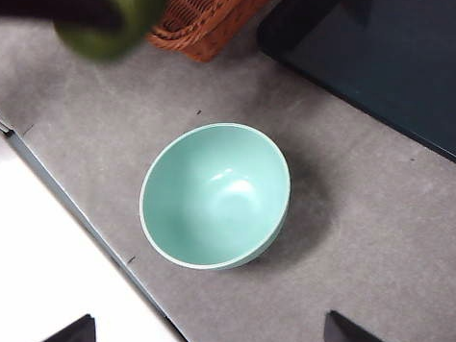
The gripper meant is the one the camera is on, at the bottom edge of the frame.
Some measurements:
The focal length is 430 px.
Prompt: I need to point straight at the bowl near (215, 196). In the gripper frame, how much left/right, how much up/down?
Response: Right: 5 mm / down: 44 mm.

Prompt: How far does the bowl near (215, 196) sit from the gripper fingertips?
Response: 262 mm.

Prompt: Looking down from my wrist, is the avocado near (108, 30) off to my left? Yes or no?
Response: Yes.

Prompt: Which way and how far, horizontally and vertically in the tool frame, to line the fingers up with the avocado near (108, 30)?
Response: Left: 49 mm / up: 83 mm.

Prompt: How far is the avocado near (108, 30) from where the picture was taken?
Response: 206 mm.

